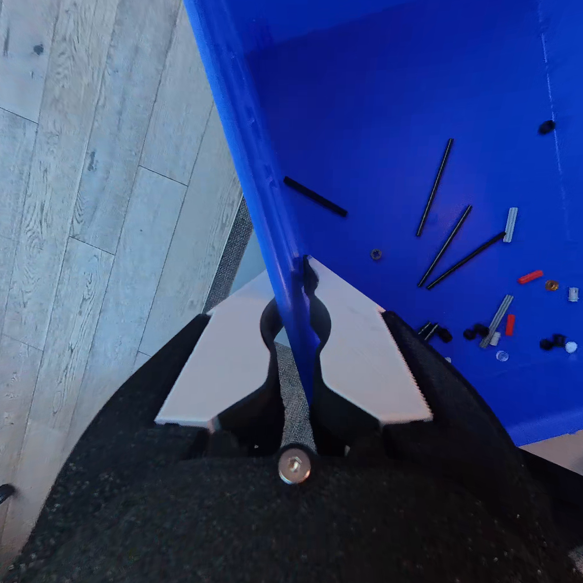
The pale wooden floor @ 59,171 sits 92.1 centimeters from the camera.
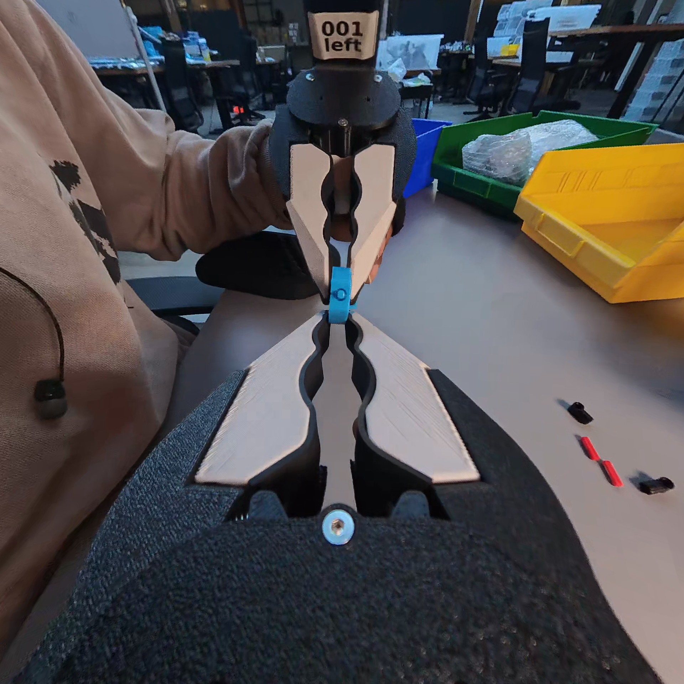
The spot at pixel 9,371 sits 14.8 centimeters from the camera.
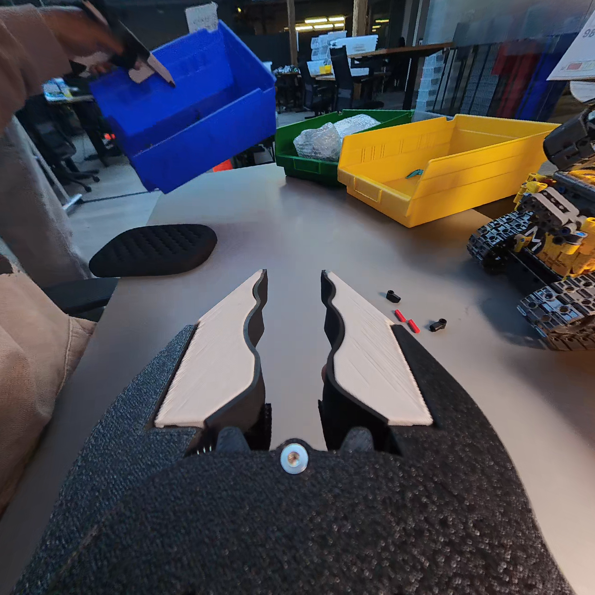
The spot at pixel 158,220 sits 50.4 centimeters from the camera.
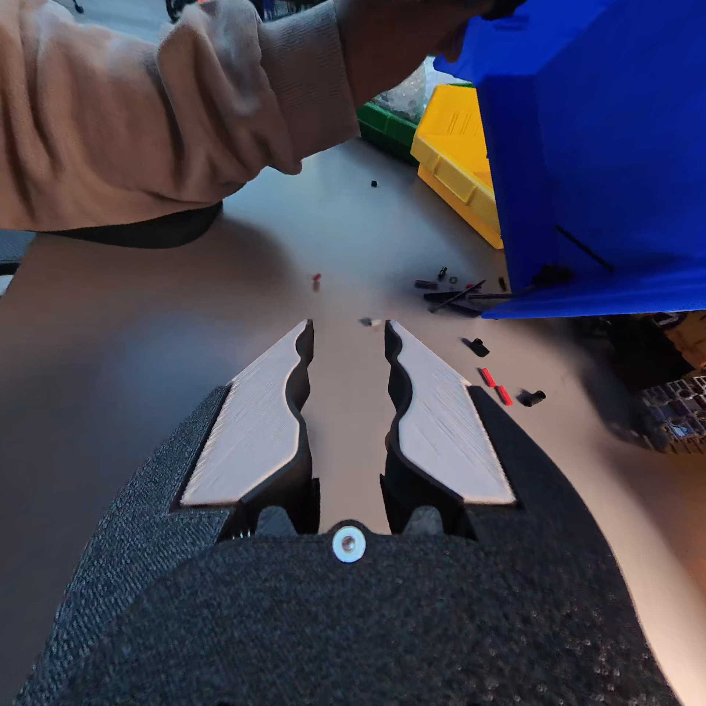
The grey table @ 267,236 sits 29.4 centimeters from the camera.
